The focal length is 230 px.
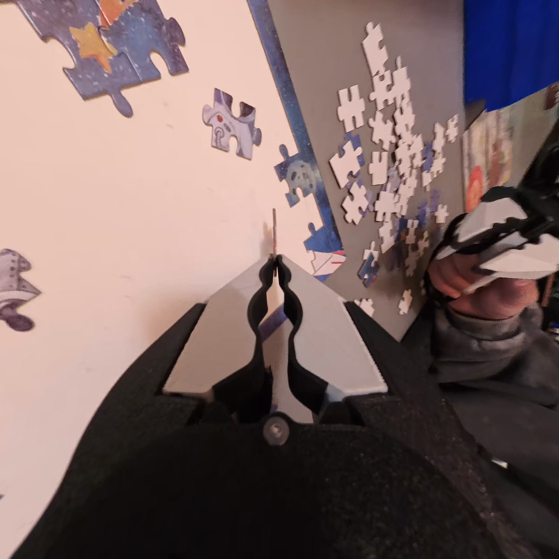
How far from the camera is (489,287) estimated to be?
0.824 ft

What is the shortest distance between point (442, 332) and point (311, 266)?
271 millimetres

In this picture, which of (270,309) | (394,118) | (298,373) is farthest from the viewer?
(394,118)

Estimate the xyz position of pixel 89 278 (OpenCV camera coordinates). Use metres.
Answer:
(-0.092, -0.001, 0.114)

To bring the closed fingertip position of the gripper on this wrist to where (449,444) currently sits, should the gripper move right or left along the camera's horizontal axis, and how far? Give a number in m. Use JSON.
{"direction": "right", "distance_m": 0.038}

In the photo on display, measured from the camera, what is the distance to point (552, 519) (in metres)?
0.255

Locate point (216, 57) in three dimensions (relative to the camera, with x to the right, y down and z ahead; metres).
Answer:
(-0.036, -0.126, 0.133)

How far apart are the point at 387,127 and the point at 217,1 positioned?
18.2cm

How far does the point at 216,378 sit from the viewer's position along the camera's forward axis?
0.066 m

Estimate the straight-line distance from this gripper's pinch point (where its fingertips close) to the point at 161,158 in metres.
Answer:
0.085

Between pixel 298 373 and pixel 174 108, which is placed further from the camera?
pixel 174 108

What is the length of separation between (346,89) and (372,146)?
58mm

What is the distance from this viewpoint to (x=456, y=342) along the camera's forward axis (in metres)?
0.338

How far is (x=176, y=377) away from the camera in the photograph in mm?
67

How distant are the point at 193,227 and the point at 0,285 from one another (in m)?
0.084

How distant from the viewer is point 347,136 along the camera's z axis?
8.15 inches

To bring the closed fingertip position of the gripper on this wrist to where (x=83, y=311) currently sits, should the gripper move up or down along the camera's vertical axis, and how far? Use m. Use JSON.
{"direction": "down", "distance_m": 0.030}

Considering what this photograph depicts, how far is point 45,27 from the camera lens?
0.092m

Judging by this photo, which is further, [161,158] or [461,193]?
[461,193]

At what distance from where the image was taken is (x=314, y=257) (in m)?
0.208

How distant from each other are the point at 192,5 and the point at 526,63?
400mm

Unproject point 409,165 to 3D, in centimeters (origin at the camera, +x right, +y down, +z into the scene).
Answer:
(15.3, -13.4, 27.6)

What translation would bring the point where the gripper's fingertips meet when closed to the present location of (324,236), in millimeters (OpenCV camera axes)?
(40, -24, 57)

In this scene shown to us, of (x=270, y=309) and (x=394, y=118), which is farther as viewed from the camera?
(x=394, y=118)

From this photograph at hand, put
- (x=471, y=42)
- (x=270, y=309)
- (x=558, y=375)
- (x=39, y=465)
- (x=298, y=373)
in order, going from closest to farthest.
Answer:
(x=298, y=373), (x=39, y=465), (x=270, y=309), (x=471, y=42), (x=558, y=375)

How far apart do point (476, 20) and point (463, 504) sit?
49.6 cm

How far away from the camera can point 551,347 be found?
364 millimetres
